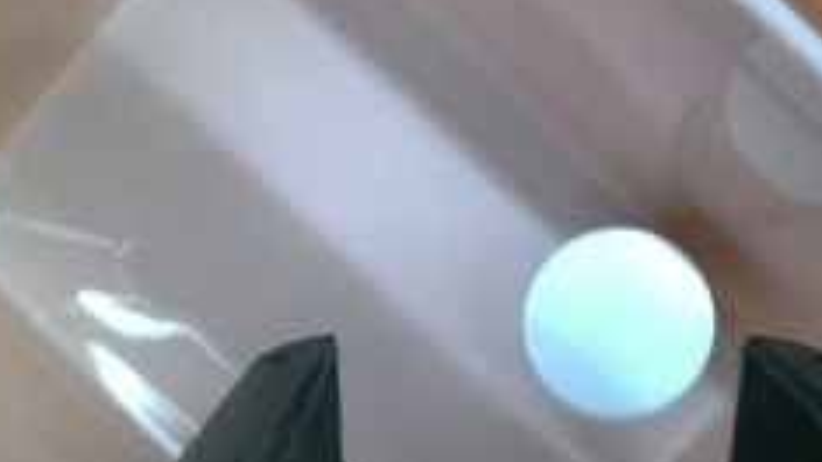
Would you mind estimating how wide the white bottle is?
Roughly 0.040 m.

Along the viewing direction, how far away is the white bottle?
Roughly 0.160 m.

